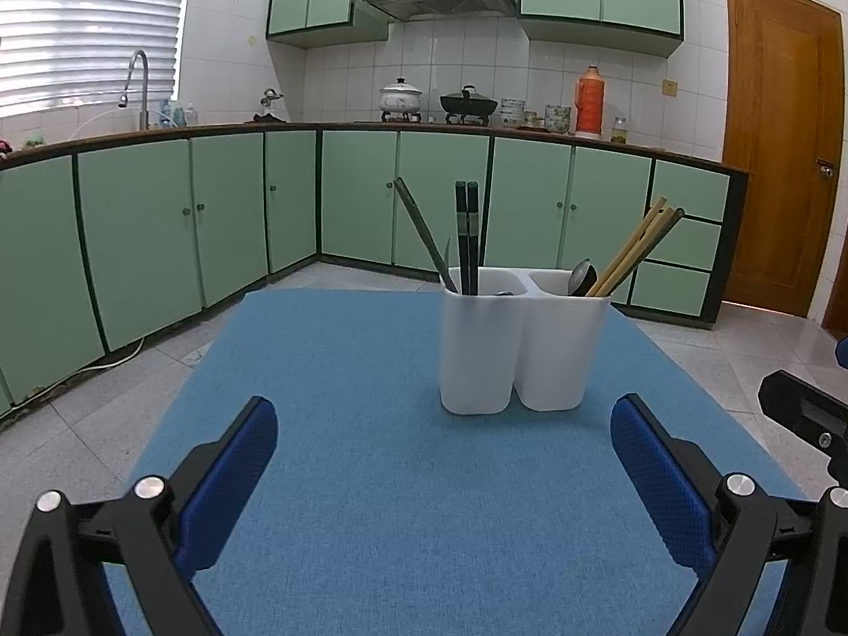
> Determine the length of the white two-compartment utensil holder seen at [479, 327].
135 mm
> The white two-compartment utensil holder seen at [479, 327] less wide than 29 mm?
no
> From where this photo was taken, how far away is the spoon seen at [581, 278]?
379 mm
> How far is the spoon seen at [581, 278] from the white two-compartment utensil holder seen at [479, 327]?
118 mm
